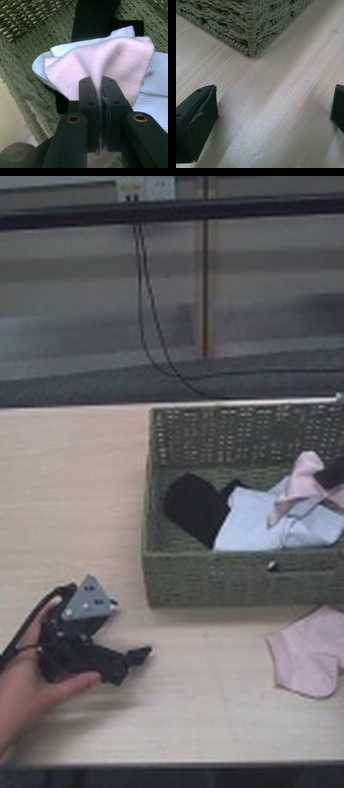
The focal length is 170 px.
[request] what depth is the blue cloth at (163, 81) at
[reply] approximately 0.250m
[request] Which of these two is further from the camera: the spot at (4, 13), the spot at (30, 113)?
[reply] the spot at (4, 13)
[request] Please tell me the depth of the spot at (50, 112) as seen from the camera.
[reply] approximately 0.267m
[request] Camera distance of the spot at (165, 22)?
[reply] approximately 0.288m
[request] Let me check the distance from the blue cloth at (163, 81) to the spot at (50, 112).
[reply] approximately 0.172m
